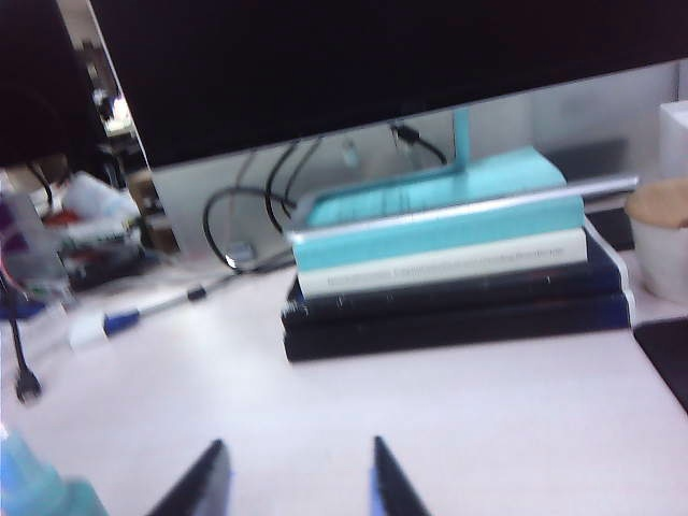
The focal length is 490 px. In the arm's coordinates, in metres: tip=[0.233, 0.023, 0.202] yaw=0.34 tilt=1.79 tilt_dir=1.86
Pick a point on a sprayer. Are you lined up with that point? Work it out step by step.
Sprayer: pixel (31, 484)
Where the gripper would land if lowered vertically: below the image
Gap right in the image ≈ -0.169 m
Gap up in the image ≈ 0.105 m
Image right, in the arm's axes = (cos(yaw), sin(yaw)) = (cos(0.34), sin(0.34)) = (0.943, 0.333)
Image up, in the arm's axes = (-sin(yaw), cos(yaw)) = (-0.333, 0.943)
Move = gap right * image right + gap up * image up = -0.169 * (0.943, 0.333) + 0.105 * (-0.333, 0.943) = (-0.194, 0.043) m
Goal = tip + move = (0.233, 0.023) + (-0.194, 0.043) = (0.039, 0.066) m
Length of the move = sqrt((-0.194)^2 + 0.043^2) = 0.199 m
Lined up (within 0.02 m)? 0.199 >= 0.02, so no
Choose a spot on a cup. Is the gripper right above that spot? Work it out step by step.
Cup: pixel (662, 242)
Where the gripper would land if lowered vertically: below the image
Gap right in the image ≈ 0.230 m
Gap up in the image ≈ 0.293 m
Image right, in the arm's axes = (cos(yaw), sin(yaw)) = (cos(0.34), sin(0.34)) = (0.943, 0.333)
Image up, in the arm's axes = (-sin(yaw), cos(yaw)) = (-0.333, 0.943)
Move = gap right * image right + gap up * image up = 0.230 * (0.943, 0.333) + 0.293 * (-0.333, 0.943) = (0.119, 0.353) m
Goal = tip + move = (0.233, 0.023) + (0.119, 0.353) = (0.352, 0.376) m
Length of the move = sqrt(0.119^2 + 0.353^2) = 0.373 m
Lined up (within 0.02 m)? 0.373 >= 0.02, so no
